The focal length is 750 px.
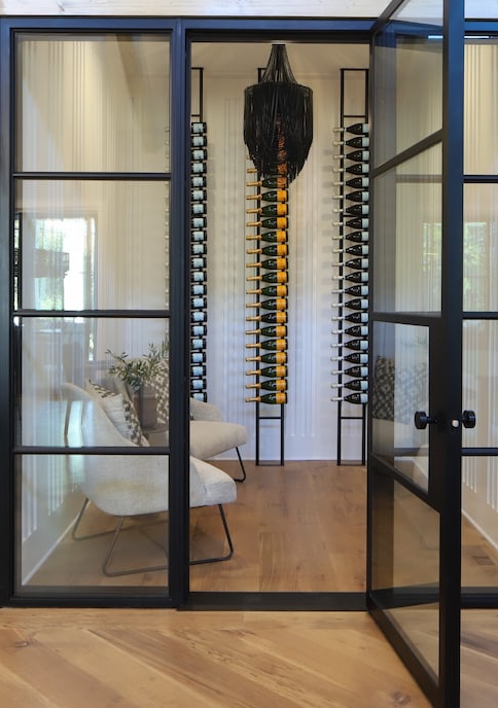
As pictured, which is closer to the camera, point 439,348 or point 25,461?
point 439,348

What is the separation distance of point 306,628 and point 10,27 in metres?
2.57

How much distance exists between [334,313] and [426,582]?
3643mm

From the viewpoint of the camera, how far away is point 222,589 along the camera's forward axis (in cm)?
323

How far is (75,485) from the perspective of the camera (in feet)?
9.87

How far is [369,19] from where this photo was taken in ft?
9.43

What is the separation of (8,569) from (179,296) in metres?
1.28

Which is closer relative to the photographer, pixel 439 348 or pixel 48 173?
pixel 439 348

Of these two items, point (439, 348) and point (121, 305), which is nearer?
point (439, 348)

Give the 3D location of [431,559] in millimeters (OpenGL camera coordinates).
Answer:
(573, -643, -2333)

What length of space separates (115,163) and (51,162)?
0.25m

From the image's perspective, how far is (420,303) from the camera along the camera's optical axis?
7.99 ft

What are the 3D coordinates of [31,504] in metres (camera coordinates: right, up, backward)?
(-0.87, -0.60, -3.02)

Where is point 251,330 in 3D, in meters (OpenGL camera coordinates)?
(0.02, 0.18, -5.77)

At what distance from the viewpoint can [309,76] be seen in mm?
5790

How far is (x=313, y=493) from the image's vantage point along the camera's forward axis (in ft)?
16.2

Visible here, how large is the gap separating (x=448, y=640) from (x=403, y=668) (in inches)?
16.0

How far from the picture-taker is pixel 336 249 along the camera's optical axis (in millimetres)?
5735

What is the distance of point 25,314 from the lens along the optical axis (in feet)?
9.75

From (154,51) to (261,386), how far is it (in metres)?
3.02

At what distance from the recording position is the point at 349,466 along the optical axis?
5717 mm
